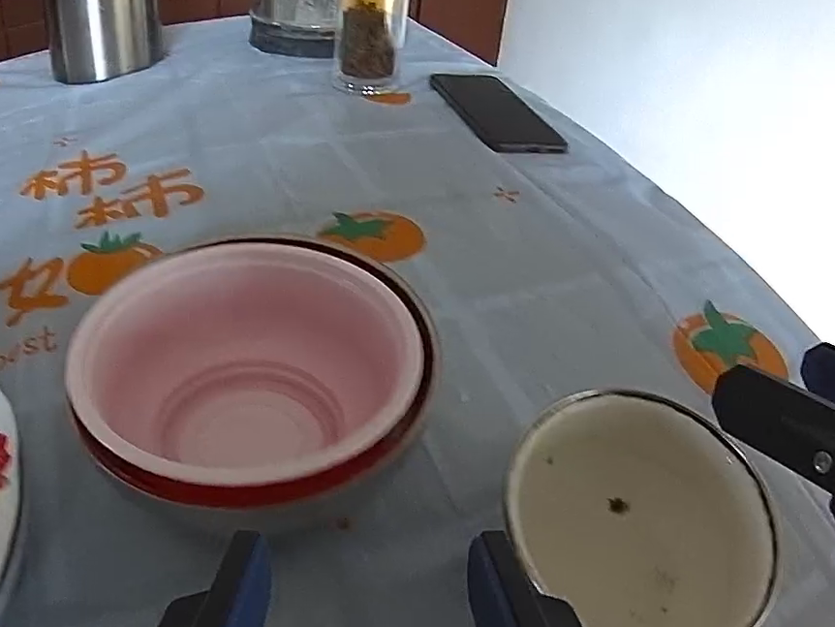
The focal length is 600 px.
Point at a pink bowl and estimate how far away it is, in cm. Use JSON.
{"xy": [253, 375], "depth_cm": 23.5}
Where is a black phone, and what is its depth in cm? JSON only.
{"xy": [500, 112], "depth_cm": 47.5}
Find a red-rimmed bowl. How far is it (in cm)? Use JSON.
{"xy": [261, 490], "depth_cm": 15.1}
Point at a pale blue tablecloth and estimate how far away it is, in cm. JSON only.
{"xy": [261, 152], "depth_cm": 40.3}
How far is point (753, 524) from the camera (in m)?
0.178
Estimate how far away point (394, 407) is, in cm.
17.1
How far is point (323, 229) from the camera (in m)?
0.341
